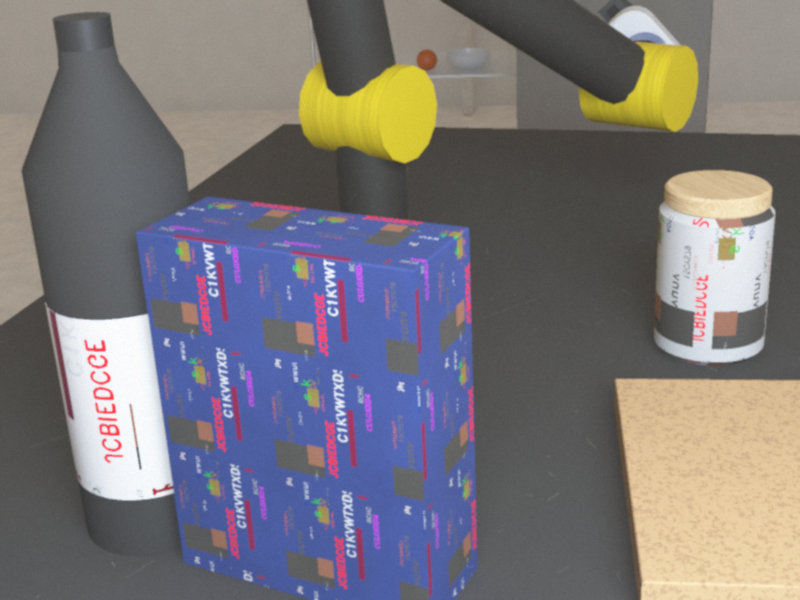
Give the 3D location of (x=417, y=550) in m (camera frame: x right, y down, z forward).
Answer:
(0.009, 0.129, 0.584)

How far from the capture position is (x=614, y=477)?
73.6cm

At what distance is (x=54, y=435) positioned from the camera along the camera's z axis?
2.700 feet

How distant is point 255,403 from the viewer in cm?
59.7

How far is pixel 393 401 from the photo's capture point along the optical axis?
55.5cm

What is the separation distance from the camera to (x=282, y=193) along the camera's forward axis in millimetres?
1337

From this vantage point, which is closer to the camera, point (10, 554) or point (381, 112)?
point (10, 554)

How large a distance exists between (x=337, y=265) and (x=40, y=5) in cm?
427.1

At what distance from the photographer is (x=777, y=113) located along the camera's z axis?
4.043 m

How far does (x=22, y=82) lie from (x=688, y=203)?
418.2 cm

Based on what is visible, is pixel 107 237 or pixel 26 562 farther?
pixel 26 562

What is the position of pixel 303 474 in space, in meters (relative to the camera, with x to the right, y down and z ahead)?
(-0.051, 0.092, 0.600)

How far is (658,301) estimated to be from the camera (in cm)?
88.8

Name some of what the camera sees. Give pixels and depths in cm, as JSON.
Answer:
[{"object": "jar", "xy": [713, 266], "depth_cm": 83.8}]

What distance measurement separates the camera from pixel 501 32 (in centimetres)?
96.2

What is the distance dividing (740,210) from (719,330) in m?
0.094

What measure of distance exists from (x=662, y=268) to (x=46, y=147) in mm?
478

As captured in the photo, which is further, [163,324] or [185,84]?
[185,84]
